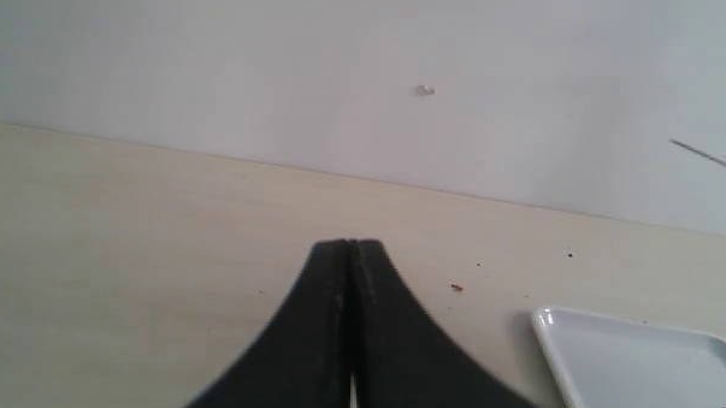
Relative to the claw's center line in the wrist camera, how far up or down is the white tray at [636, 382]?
27.6 centimeters down.
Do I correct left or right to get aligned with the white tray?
For the white tray, it's right.
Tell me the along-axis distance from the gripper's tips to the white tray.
26.3 centimeters along the approach axis.
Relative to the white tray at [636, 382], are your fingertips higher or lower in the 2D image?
The fingertips are higher in the 2D image.
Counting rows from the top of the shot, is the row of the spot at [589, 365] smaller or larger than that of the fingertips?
The row number is larger for the spot at [589, 365].
